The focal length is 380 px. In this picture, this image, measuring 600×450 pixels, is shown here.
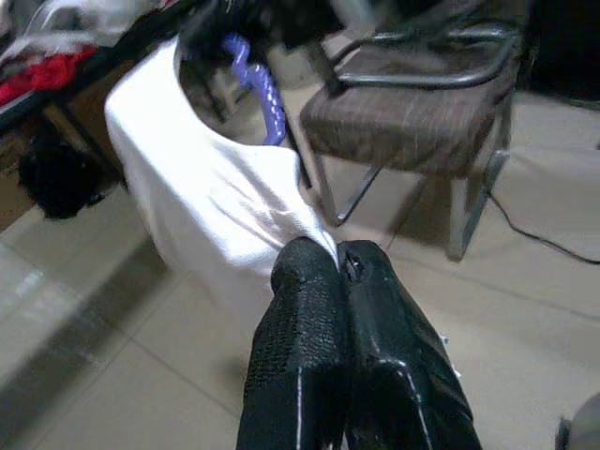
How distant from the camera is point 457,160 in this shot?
747mm

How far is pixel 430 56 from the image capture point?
2.935ft

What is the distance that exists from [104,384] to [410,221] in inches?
36.30

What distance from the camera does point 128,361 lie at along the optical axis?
40.08 inches

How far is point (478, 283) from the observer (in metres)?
0.91

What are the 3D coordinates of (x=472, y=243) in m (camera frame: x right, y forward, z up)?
(0.436, 0.984, -0.050)

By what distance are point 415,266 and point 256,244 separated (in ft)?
3.05

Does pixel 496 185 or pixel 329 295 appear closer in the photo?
pixel 329 295

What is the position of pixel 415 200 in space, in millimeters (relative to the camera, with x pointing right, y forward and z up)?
(334, 1132, 70)

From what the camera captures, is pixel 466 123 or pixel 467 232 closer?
pixel 466 123

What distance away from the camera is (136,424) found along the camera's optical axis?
0.89m

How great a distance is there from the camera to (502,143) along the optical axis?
1123mm

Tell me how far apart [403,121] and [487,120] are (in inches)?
6.51

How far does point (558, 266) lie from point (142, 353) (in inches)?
41.62

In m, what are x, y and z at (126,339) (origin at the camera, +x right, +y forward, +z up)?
(-0.493, 1.073, -0.325)

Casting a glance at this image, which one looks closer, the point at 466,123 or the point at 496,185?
the point at 466,123

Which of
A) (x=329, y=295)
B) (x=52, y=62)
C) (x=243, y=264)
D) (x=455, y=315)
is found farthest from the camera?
(x=455, y=315)

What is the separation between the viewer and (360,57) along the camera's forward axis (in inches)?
38.50

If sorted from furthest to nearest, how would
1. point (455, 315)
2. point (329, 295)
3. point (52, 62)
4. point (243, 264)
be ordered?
1. point (455, 315)
2. point (52, 62)
3. point (243, 264)
4. point (329, 295)

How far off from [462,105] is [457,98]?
0.086 ft

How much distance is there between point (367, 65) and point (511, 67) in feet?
1.05

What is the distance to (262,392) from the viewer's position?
0.192ft

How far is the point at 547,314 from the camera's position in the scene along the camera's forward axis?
828 millimetres
